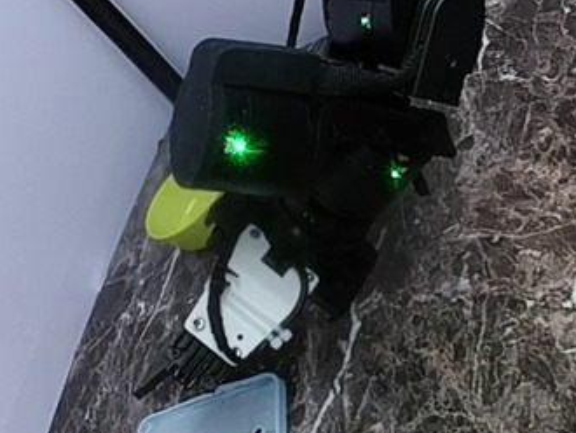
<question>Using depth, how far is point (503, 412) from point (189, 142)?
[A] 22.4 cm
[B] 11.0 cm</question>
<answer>A</answer>
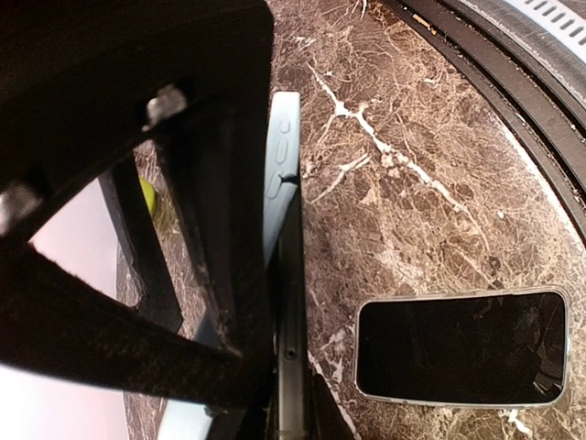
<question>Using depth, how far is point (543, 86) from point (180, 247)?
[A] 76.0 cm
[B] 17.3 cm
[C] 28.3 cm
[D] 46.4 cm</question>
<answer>D</answer>
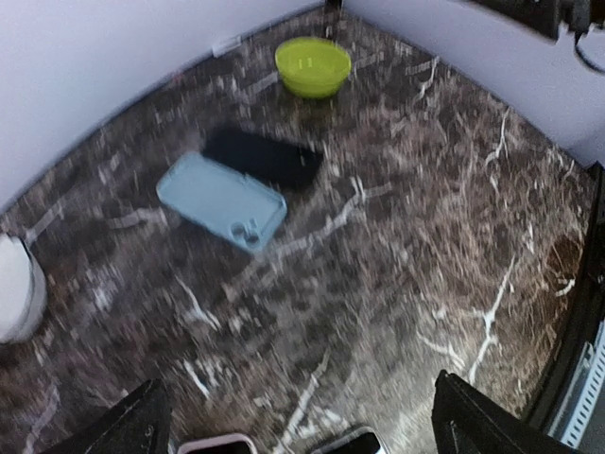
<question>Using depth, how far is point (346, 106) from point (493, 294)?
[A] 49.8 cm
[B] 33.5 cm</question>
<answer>B</answer>
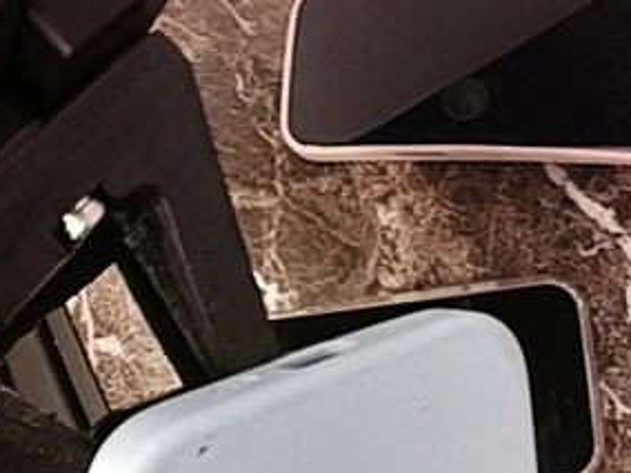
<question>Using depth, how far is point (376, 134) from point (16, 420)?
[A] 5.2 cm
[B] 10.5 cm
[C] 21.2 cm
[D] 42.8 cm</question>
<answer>C</answer>
